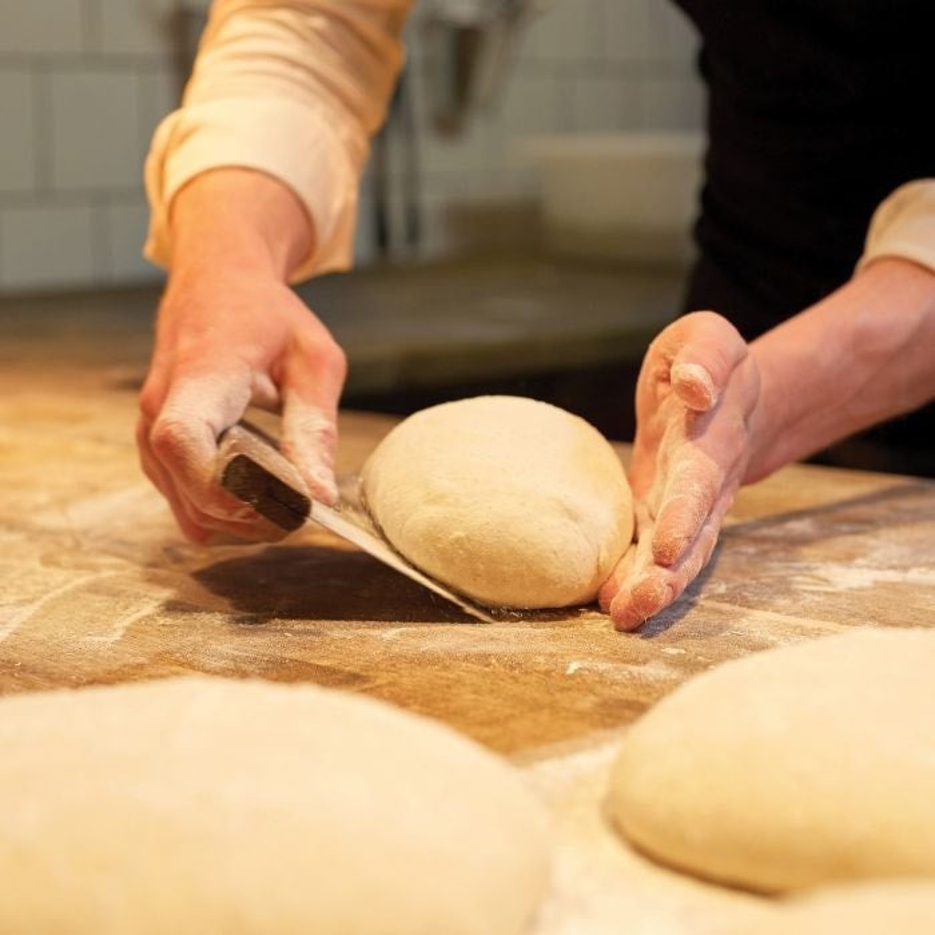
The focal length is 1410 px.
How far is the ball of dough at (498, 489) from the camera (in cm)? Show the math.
Opposite edges: (364, 503), (632, 503)
True span: about 18.2 cm
Span in pixels = 632 - 364 = 268 px
Distance from the camera = focal length * true span / span in pixels = 1410 * 18.2 / 268 = 95.8 cm
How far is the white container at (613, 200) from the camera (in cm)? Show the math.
Opposite edges: (525, 154), (701, 154)
True span: about 34.0 cm
Span in pixels = 701 - 525 = 176 px
Distance from the camera = focal length * true span / span in pixels = 1410 * 34.0 / 176 = 272.4 cm
